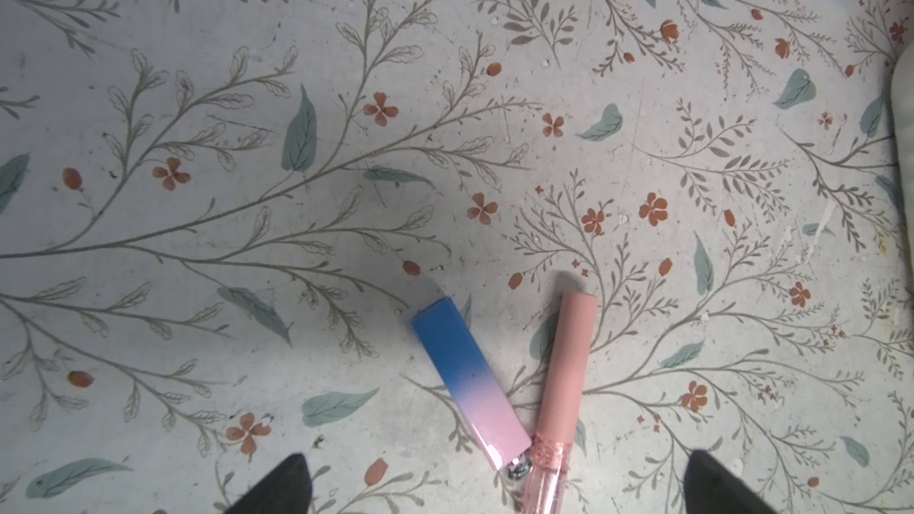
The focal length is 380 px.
(1) Would you say the pink gloss tube near column 545, row 485 is left or right of the gripper? Answer in a sentence.
Solution: Relative to the gripper, the pink gloss tube near column 545, row 485 is on the right.
(2) Quick check: fingertips to the pink gloss tube near column 545, row 485, along the approach axis, how far in mm? Answer in a sentence.
Solution: The pink gloss tube near column 545, row 485 lies ahead of the gripper tips, along the gripper axis, by 45 millimeters.
(3) Figure out if the end effector must move up or down in its own image frame to point at the pink gloss tube near column 545, row 485. Answer in a sentence.
Solution: As shown by the wrist cam, the gripper reaches the pink gloss tube near column 545, row 485 in aim by moving down.
